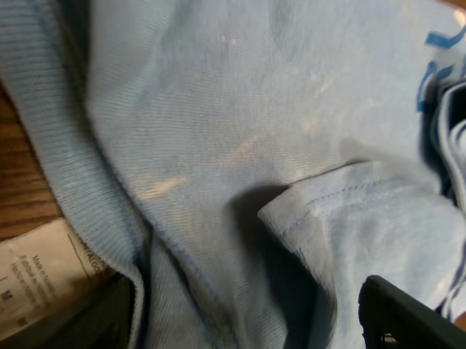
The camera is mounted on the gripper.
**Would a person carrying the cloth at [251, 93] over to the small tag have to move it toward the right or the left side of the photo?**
left

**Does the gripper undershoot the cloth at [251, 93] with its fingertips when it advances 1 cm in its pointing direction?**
yes

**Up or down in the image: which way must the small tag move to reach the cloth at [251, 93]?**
up

